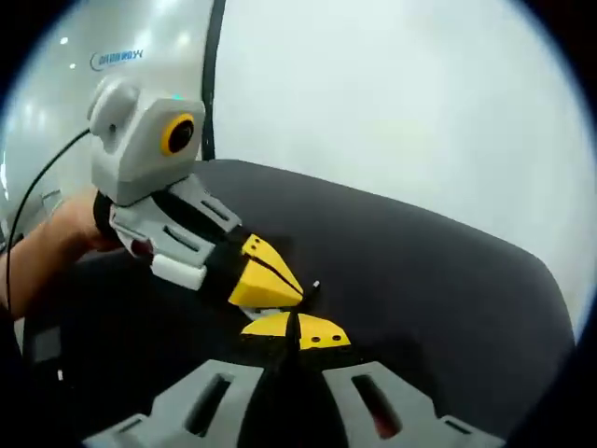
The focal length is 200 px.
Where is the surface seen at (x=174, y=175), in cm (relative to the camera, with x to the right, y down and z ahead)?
(-8.9, -3.5, 12.1)

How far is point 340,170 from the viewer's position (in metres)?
0.473

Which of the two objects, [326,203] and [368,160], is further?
[368,160]

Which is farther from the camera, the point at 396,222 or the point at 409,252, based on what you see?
the point at 396,222

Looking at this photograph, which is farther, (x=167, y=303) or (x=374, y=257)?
(x=374, y=257)

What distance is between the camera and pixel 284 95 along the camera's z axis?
1.599 feet

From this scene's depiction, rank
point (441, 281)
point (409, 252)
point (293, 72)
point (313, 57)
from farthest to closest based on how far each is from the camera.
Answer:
point (293, 72), point (313, 57), point (409, 252), point (441, 281)

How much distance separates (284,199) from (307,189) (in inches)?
3.03

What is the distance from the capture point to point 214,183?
0.444 meters

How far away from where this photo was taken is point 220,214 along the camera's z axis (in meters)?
0.141

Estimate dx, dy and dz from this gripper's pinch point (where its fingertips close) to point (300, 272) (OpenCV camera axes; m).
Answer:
(-0.008, -0.007, 0.060)

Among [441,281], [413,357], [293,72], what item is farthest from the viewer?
[293,72]

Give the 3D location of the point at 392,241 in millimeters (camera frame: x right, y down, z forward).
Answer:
(129, 25, 247)

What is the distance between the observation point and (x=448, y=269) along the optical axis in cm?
18.8

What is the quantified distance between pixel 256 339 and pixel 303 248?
0.152m

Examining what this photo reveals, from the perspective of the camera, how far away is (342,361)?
0.061 metres

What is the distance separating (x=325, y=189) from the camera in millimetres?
434

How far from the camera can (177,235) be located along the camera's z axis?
0.334 feet

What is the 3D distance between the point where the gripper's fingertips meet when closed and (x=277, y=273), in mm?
33

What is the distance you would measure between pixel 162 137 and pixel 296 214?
0.237m

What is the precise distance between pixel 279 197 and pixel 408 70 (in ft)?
1.295

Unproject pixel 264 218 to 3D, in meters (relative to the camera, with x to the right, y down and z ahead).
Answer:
(-0.048, -0.006, 0.286)

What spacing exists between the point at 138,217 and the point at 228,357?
0.090 m

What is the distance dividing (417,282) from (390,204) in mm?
234

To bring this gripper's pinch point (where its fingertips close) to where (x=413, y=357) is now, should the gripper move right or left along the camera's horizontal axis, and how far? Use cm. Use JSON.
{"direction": "right", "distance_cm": 7.3}

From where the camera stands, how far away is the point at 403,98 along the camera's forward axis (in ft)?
1.017

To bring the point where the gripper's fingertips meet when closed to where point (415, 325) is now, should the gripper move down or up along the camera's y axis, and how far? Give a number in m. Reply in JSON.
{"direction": "down", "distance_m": 0.030}
